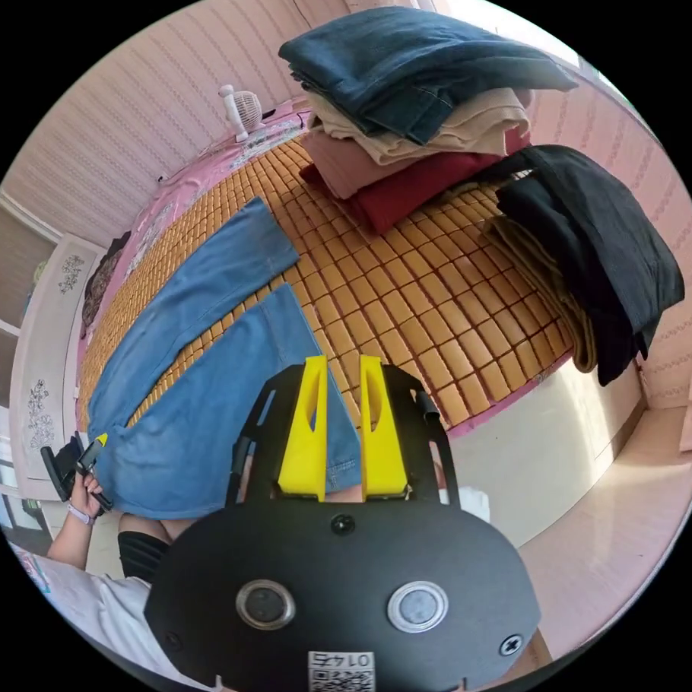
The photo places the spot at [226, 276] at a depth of 0.32 meters.
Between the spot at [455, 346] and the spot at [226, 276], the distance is 0.35 meters.
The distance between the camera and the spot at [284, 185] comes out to 0.37 meters.
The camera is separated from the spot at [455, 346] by 0.20 meters.
